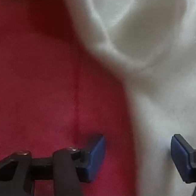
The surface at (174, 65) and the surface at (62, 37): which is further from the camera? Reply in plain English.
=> The surface at (174, 65), by depth.
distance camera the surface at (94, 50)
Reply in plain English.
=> Approximately 174 millimeters.
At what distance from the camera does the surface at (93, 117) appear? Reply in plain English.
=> Looks like 163 millimeters.
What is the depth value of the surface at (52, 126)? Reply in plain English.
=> Looks like 147 millimeters.
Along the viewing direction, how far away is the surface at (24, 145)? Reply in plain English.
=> Estimated at 135 millimeters.
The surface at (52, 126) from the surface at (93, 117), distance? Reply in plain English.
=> 31 millimeters or so.
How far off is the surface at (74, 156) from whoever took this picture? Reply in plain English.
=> It's roughly 103 millimeters from the lens.
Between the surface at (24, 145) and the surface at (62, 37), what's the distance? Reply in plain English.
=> That's roughly 88 millimeters.
